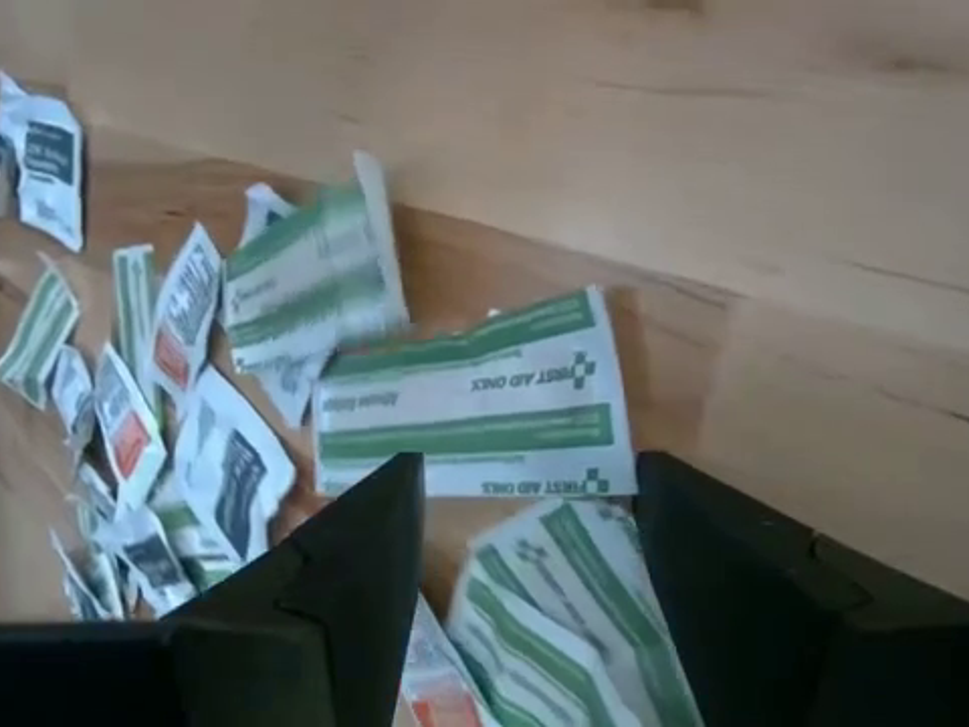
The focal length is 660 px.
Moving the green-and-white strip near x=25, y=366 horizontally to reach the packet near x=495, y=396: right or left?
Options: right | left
right
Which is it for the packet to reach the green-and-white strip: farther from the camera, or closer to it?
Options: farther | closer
farther
